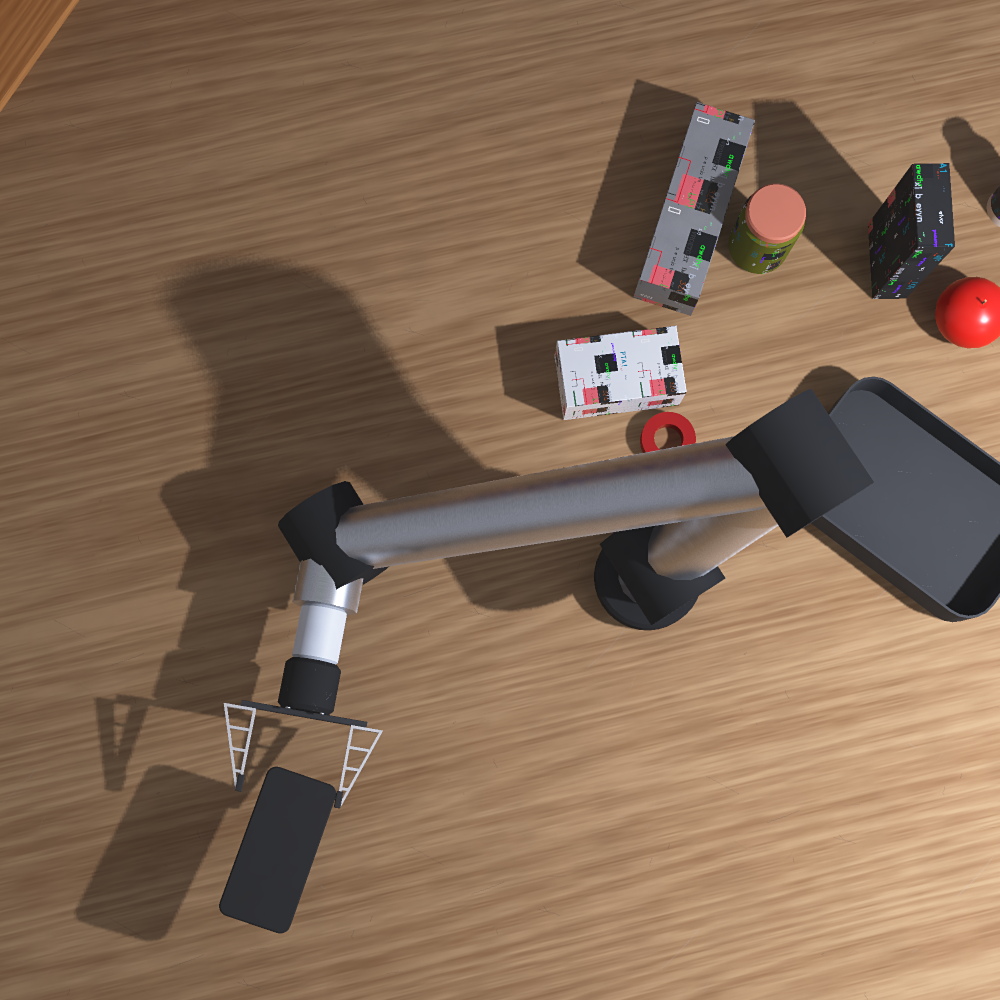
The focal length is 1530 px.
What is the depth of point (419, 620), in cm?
165.4
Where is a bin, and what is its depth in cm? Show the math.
Pixel: (919, 502)
Edges: (868, 565), (964, 437)
Apparent span = √((964 − 868)² + (565 − 437)²) = 160 px
Actual span ≈ 17.4 cm
Distance = focal length × actual span ÷ apparent span = 1530 × 17.4 ÷ 160 = 166.4 cm
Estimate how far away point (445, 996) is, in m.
1.594
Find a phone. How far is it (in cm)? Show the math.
Pixel: (277, 850)
Edges: (251, 924), (303, 775)
Apparent span = √((303 − 251)² + (924 − 775)²) = 158 px
Actual span ≈ 15.1 cm
Distance = focal length × actual span ÷ apparent span = 1530 × 15.1 ÷ 158 = 146.2 cm
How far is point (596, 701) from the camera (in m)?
1.642
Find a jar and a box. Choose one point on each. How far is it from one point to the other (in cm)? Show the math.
Jar: at (767, 228), depth ≈ 160.4 cm
Box: at (694, 209), depth ≈ 165.4 cm
Difference in the image plane ≈ 7.6 cm
Depth difference = 165.4 − 160.4 = 5.0 cm
Straight-line distance = √(difference in the image plane² + depth difference²) = √(7.6² + 5.0²) = 9.1 cm
